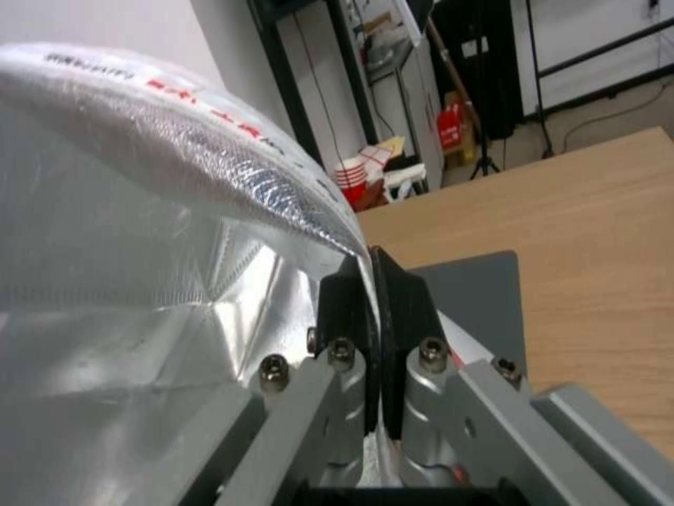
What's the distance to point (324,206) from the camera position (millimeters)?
128mm.
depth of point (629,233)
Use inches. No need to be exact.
18in.
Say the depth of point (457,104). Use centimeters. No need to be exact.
260cm.
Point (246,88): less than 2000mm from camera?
Yes.
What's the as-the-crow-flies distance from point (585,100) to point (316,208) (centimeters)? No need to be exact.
299cm.
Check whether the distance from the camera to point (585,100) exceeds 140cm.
Yes.
